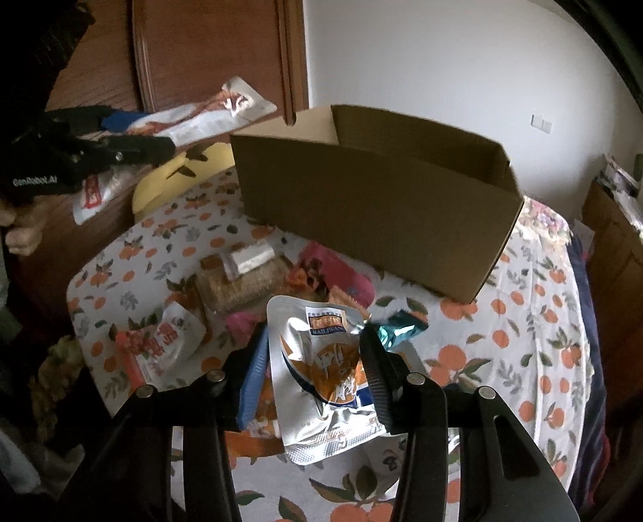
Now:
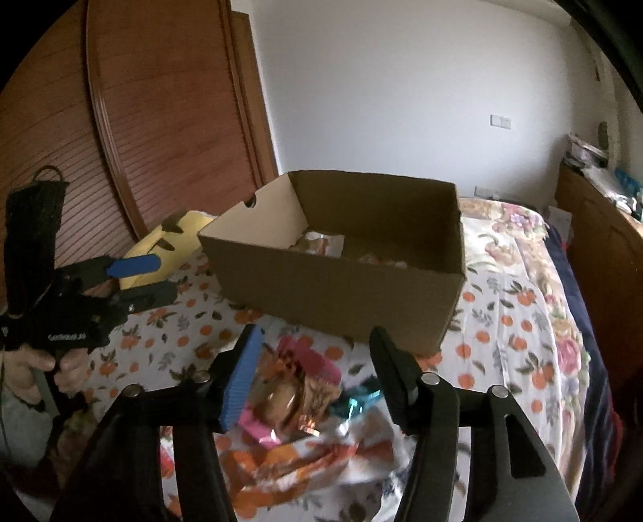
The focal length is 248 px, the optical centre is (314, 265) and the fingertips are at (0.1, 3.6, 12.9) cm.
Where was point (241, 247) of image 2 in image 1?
[278, 139]
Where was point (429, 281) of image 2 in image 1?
[485, 197]
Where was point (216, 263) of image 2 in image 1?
[244, 167]
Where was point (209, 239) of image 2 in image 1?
[242, 138]
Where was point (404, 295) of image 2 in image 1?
[456, 209]
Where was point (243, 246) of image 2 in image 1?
[281, 139]
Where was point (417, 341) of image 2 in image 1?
[458, 278]
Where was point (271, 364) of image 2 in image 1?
[289, 278]
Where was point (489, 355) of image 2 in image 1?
[523, 318]
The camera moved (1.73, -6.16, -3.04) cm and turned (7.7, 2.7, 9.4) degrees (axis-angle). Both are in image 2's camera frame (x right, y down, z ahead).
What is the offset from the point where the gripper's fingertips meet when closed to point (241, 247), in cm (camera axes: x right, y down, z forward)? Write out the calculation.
Same point in image 1: (278, 139)
Lens distortion: too large to triangulate
Depth: about 25.9 cm
Right of the camera: about -7.9 cm
Down from the camera: about -2.0 cm
Offset = (right, down, depth) - fingertips = (-7.9, -2.0, 25.9) - (0.1, 3.6, 12.9) = (-8.0, -5.6, 13.0) cm
Would the fingertips close on that exact spot? no
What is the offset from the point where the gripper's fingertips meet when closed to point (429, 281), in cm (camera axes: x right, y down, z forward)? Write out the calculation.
Same point in image 1: (485, 197)
Lens distortion: too large to triangulate
Depth: about 18.4 cm
Right of the camera: about 9.2 cm
Down from the camera: about 1.2 cm
Offset = (right, down, depth) - fingertips = (9.2, 1.2, 18.4) - (0.1, 3.6, 12.9) = (9.1, -2.4, 5.5) cm
Would the fingertips close on that exact spot? no
